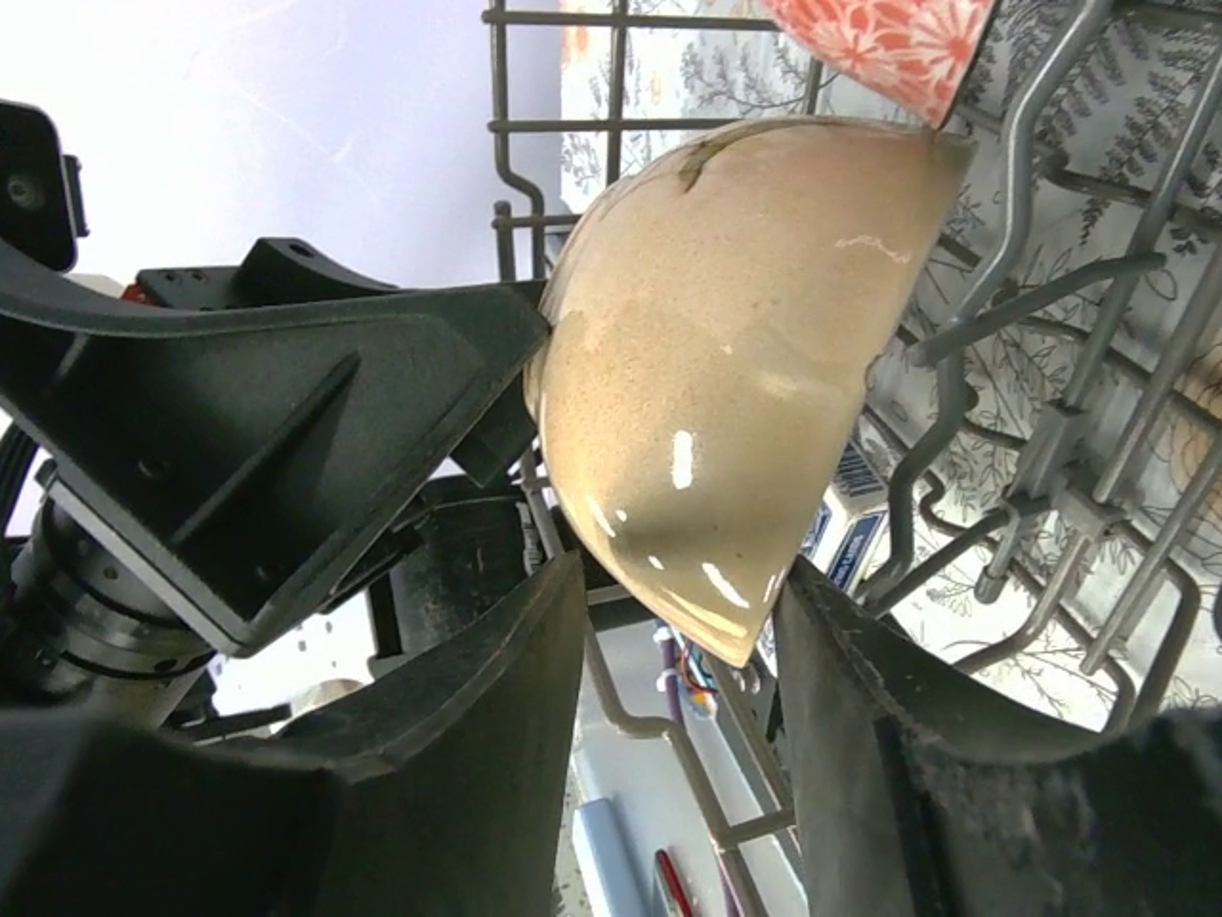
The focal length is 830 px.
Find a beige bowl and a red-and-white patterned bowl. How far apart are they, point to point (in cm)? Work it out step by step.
Beige bowl: pixel (743, 256), depth: about 12.6 cm
Red-and-white patterned bowl: pixel (902, 42), depth: about 10.0 cm
Difference across the image: about 2.6 cm
Depth difference = 12.6 - 10.0 = 2.6 cm
Straight-line distance = sqrt(difference across the image^2 + depth difference^2) = sqrt(2.6^2 + 2.6^2) = 3.7 cm
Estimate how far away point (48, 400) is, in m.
0.155
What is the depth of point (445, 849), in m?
0.065
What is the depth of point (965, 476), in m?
0.213
